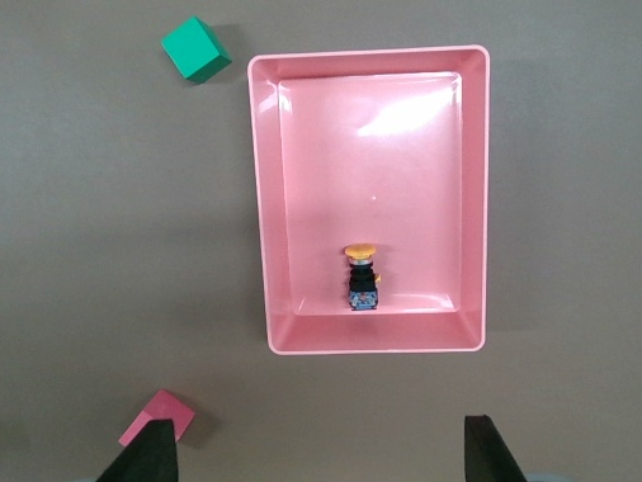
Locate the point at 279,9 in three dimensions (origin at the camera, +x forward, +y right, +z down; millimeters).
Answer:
(578, -48, -271)

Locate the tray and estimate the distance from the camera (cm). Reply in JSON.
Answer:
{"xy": [369, 56], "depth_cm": 49.6}

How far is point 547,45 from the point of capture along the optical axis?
550mm

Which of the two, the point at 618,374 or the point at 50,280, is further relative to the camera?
the point at 50,280

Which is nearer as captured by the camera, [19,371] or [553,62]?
[553,62]

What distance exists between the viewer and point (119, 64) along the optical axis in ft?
2.009

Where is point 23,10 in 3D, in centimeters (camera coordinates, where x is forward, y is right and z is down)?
(61.2, -35.7, -27.7)

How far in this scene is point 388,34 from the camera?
0.569m

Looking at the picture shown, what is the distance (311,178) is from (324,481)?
0.432 metres

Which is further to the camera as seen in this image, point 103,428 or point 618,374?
point 103,428

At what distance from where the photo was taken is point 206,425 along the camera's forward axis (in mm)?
701

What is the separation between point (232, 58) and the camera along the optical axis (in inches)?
23.48

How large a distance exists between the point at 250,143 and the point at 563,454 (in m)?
0.592

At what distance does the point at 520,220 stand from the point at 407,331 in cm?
19.7

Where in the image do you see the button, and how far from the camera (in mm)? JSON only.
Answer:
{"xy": [362, 275], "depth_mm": 605}

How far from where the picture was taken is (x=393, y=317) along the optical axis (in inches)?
24.68

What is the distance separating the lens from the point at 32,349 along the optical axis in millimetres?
707

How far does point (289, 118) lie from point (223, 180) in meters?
0.114

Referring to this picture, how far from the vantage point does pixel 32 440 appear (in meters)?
0.738
